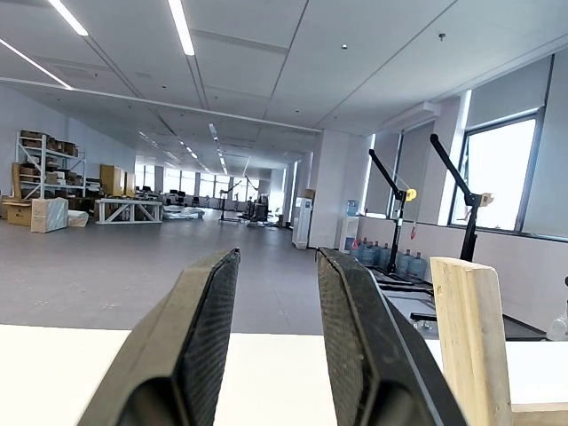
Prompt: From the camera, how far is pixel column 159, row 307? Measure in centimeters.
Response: 6.4 cm

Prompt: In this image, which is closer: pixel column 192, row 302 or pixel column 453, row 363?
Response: pixel column 192, row 302

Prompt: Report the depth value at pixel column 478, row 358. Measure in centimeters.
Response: 15.6 cm

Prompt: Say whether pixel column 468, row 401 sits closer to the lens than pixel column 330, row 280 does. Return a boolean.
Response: false

